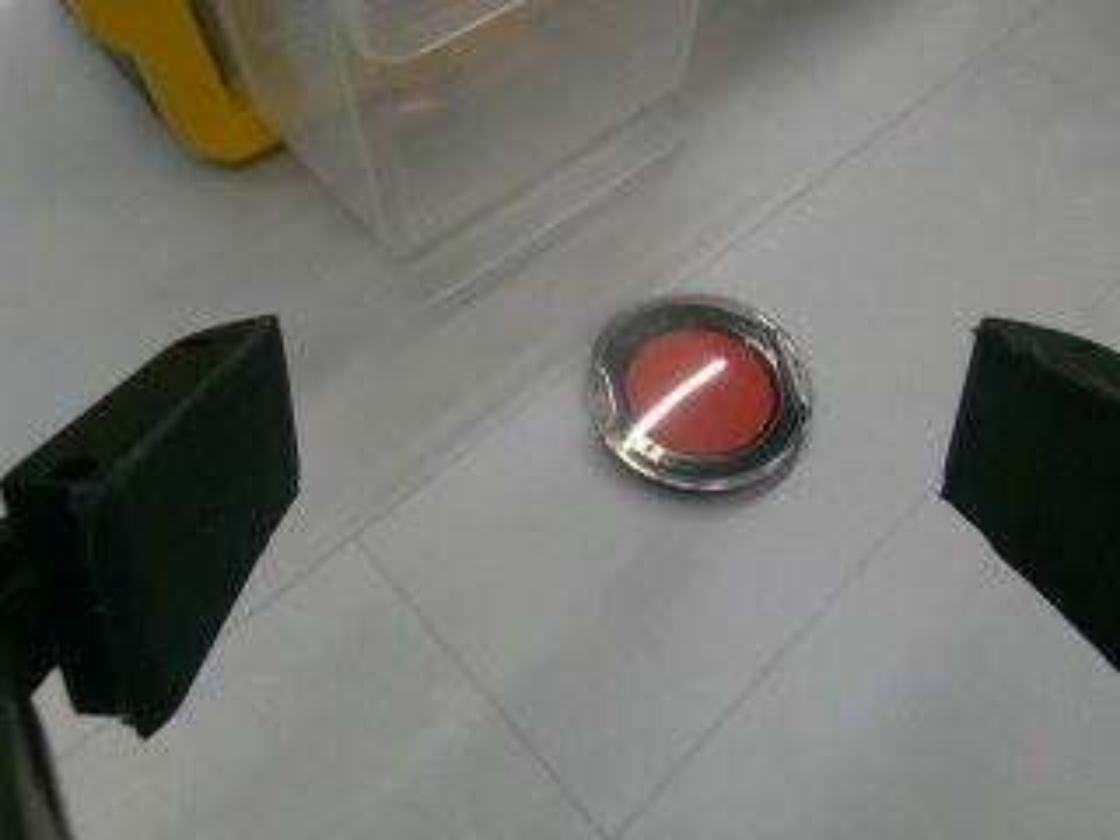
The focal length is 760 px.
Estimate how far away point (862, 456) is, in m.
0.209
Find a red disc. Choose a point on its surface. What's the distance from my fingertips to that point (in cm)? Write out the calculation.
Where the fingertips would meet: pixel (607, 387), depth: about 10.8 cm
Red disc: pixel (701, 383), depth: about 21.1 cm
Forward = object depth - fingertip depth = 21.1 - 10.8 = 10.3 cm
Right of the fingertips: about 3.1 cm
Down from the fingertips: about -0.6 cm
Total distance = sqrt(forward^2 + right^2 + down^2) = sqrt(10.3^2 + 3.1^2 + (-0.6)^2) = 10.8 cm
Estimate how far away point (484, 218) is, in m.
0.247
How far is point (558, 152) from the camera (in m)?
0.234
